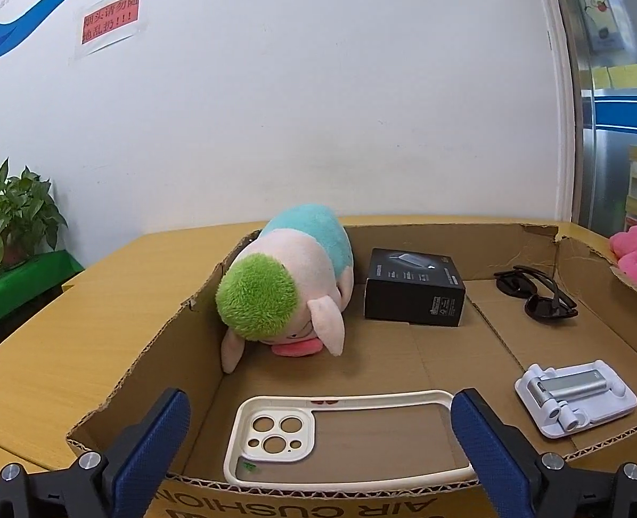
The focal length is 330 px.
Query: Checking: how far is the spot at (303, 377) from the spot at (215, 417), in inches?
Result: around 3 in
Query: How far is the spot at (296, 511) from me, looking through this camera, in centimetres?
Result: around 8 cm
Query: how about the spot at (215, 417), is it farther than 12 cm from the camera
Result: yes
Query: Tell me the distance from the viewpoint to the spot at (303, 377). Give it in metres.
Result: around 0.25 m
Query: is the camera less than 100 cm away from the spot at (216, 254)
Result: yes
